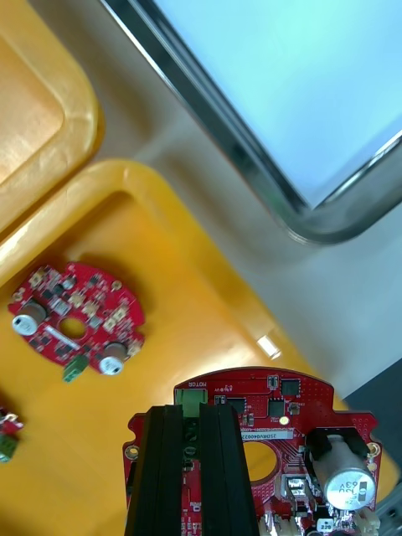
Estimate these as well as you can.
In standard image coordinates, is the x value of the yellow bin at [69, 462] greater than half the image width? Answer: No
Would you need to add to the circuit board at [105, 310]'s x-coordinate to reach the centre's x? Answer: Yes
